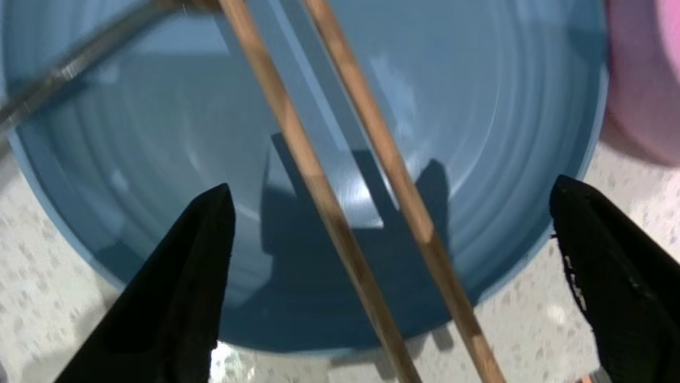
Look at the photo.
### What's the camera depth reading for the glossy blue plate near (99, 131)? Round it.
18 centimeters

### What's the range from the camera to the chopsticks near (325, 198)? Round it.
16 centimeters

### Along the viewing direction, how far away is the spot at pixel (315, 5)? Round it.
16 centimeters

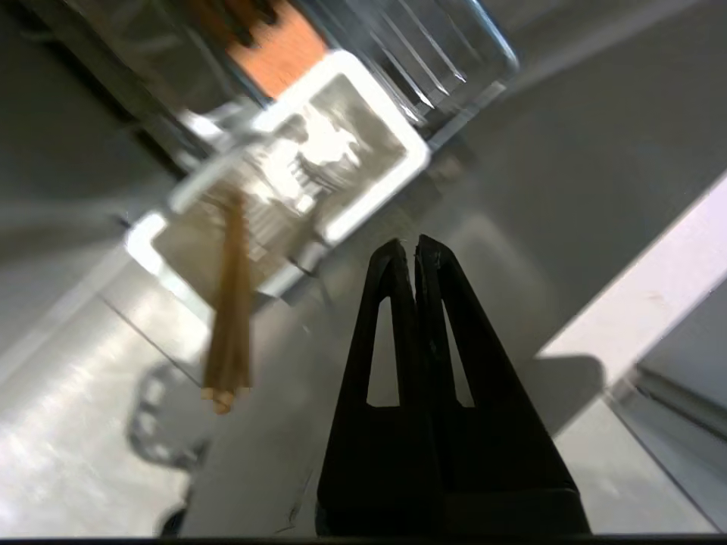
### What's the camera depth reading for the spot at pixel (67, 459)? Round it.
89 centimeters

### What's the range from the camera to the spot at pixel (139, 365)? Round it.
88 centimeters

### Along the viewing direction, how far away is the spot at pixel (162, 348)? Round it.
88 centimeters

